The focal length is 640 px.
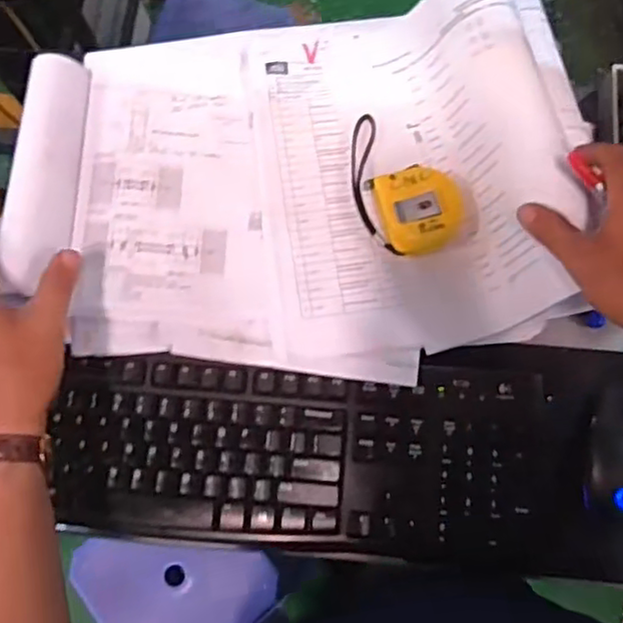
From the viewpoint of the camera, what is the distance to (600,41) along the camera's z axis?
78.77 inches

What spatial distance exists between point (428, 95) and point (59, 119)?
1.039ft

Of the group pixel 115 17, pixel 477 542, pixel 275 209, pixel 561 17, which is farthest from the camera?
pixel 561 17

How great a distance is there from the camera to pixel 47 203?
0.516m

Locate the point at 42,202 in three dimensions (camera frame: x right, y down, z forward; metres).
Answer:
(-0.216, -0.087, 0.513)

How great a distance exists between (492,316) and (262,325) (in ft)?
0.603

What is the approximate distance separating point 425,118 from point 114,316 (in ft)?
1.031

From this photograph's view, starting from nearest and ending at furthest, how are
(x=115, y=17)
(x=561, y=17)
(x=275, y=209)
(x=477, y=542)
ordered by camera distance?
(x=477, y=542)
(x=275, y=209)
(x=115, y=17)
(x=561, y=17)

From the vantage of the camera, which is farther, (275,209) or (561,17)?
(561,17)

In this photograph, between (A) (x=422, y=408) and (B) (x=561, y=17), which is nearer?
(A) (x=422, y=408)

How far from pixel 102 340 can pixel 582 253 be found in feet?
1.181

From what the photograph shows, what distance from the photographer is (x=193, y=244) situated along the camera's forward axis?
1.757 feet

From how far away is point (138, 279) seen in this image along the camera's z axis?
521 millimetres

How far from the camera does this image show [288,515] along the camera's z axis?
496 millimetres

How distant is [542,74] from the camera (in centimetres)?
52.4

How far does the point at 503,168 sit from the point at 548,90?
0.075 metres

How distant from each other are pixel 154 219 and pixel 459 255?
0.255m

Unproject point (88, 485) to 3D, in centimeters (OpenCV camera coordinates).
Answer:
(-17.5, 13.6, 50.5)

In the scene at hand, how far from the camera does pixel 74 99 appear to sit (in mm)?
554

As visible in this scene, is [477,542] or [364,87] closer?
[477,542]

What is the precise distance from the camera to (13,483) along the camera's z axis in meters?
0.395

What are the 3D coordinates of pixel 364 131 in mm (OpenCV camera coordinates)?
(46, -157, 561)

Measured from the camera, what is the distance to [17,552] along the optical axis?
0.398m
